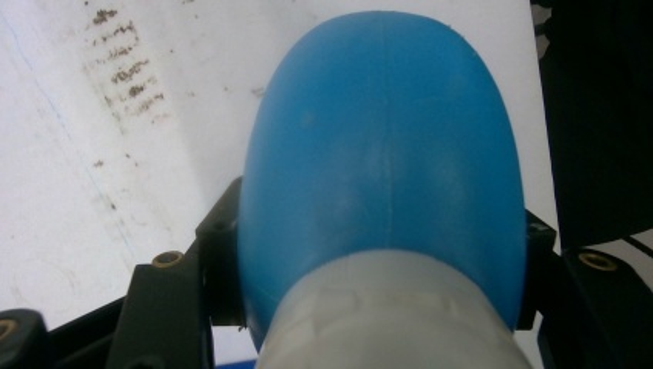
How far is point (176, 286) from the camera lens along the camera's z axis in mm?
65

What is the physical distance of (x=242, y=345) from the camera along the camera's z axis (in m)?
0.267

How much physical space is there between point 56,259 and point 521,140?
347mm

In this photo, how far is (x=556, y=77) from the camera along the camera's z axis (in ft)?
1.110

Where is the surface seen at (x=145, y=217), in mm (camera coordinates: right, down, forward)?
(-131, 24, 241)

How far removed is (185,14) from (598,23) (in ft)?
1.133

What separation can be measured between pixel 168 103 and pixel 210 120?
0.029 metres

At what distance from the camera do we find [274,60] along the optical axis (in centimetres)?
20.3

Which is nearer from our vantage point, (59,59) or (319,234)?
(319,234)

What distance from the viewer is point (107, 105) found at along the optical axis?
219mm

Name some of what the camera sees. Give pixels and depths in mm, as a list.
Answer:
- blue bottle (381, 168): 65 mm

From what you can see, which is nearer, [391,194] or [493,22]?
[391,194]

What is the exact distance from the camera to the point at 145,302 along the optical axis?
61 mm

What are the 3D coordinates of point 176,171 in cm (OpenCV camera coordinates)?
(-10.3, -0.9, 22.9)

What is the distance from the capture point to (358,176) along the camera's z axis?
6.5 cm

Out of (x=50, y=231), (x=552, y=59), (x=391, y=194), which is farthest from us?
(x=552, y=59)

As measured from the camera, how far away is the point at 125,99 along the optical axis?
217mm

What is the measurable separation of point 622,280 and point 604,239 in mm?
365
